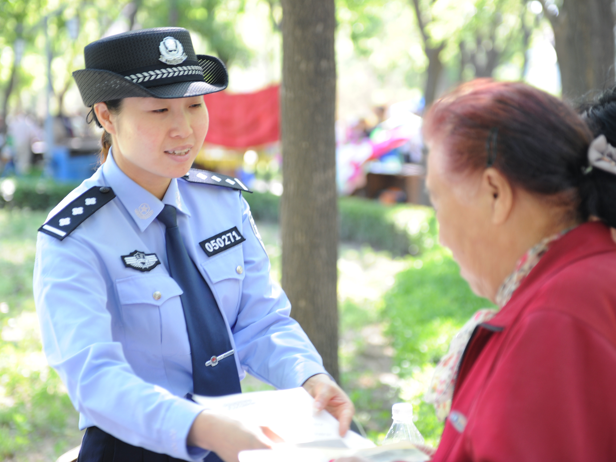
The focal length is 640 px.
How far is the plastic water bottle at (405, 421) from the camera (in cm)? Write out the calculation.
Opposite edges: (382, 443), (424, 443)
Physical size ≈ 14.5 cm
Size in pixels = 424 - 382 = 42 px
Distance from the camera = focal length × physical size / size in pixels = 640 × 14.5 / 42 = 221.0 cm
